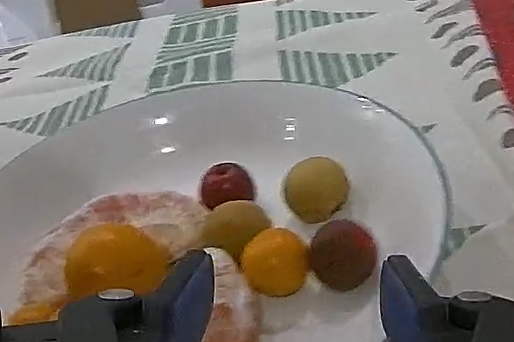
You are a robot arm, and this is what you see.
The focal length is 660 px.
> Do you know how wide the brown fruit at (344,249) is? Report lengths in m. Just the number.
0.025
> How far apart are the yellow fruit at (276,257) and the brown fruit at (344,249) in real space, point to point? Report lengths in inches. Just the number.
1.0
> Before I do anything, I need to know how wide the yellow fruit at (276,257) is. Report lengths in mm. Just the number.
25
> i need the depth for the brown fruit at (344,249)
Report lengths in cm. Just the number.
23.2
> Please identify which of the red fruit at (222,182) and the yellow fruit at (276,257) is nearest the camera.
yellow fruit
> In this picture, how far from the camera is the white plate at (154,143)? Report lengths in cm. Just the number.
31.8
